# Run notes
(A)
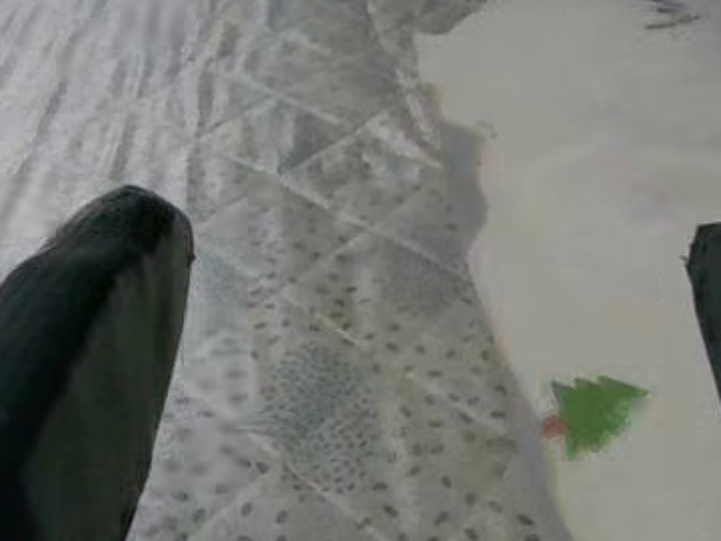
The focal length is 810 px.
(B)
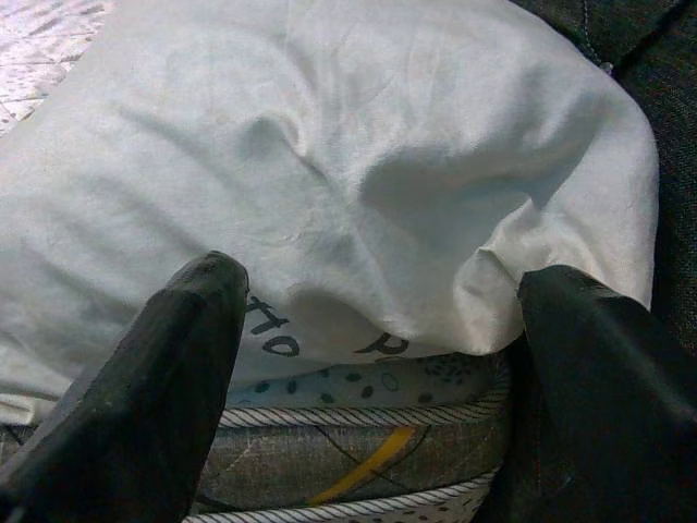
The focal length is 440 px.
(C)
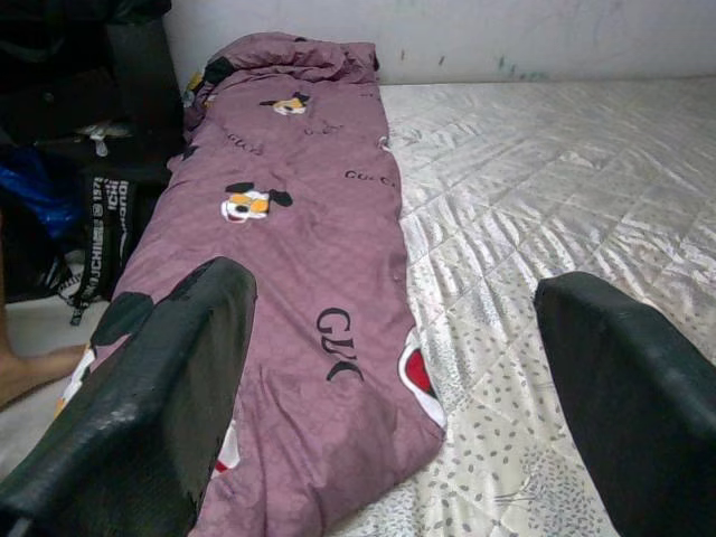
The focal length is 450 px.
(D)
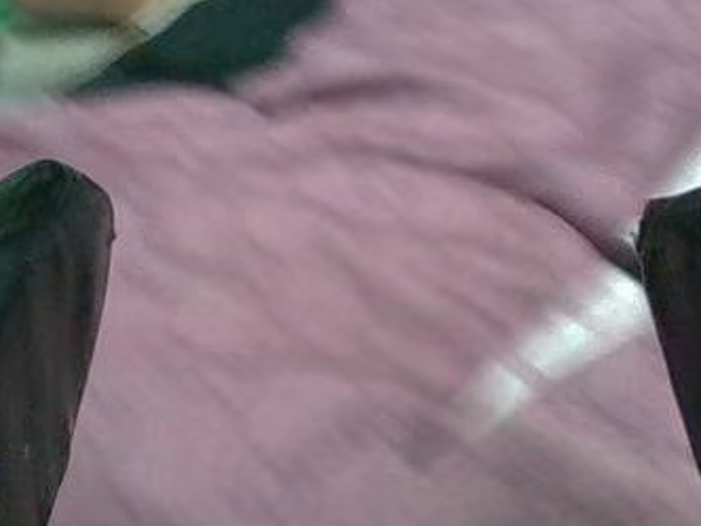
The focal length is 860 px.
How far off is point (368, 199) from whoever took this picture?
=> Its depth is about 219 millimeters.
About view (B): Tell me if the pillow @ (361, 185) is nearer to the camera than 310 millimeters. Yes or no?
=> yes
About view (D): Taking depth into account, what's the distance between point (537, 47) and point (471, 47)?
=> Somewhere around 21 millimeters.
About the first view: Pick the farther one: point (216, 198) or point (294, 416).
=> The farther one is point (216, 198).
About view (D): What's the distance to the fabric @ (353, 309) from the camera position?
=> It's 187 millimeters away.
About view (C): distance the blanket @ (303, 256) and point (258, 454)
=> approx 337 millimeters
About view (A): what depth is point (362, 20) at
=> It's 885 millimeters away.
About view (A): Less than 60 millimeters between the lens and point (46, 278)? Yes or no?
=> no
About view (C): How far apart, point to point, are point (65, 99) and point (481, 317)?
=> 1021 millimeters
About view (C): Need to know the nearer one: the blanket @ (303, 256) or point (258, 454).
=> The nearer one is point (258, 454).
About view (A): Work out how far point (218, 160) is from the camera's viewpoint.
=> Somewhere near 699 millimeters.
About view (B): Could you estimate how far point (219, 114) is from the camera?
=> I'd estimate 174 millimeters.
